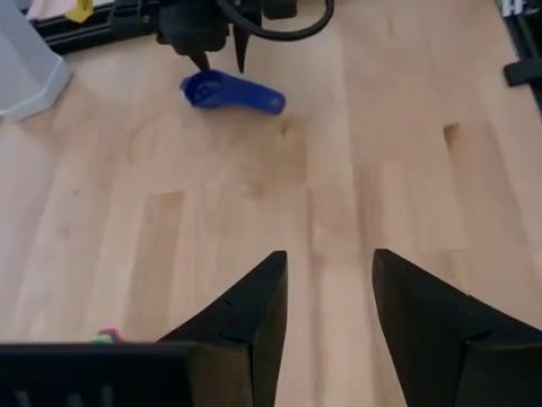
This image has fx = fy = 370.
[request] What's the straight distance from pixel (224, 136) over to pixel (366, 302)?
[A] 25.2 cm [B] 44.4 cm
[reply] A
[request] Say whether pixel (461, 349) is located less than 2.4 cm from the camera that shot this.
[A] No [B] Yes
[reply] A
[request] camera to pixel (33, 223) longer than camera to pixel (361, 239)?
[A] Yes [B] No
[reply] A
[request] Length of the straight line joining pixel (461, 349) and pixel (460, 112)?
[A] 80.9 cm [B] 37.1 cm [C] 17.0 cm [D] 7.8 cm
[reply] B
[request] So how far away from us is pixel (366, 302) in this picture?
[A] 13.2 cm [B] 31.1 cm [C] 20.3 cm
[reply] B
